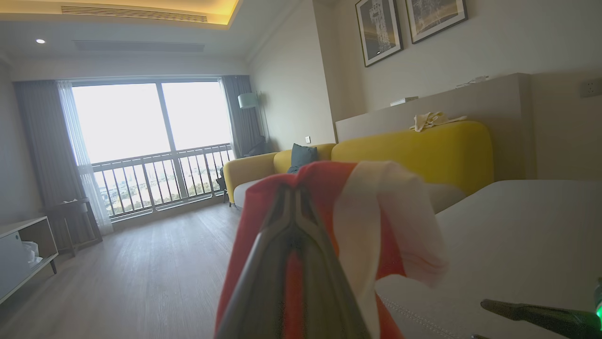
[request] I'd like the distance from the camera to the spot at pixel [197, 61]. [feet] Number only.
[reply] 10
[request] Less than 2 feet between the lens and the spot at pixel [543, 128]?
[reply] No.
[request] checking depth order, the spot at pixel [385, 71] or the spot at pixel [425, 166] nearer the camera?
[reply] spot at pixel [425, 166]
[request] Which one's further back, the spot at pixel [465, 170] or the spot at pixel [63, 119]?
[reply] spot at pixel [63, 119]
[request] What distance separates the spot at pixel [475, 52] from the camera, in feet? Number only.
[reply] 5
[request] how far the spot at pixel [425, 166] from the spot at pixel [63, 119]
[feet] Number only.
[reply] 12
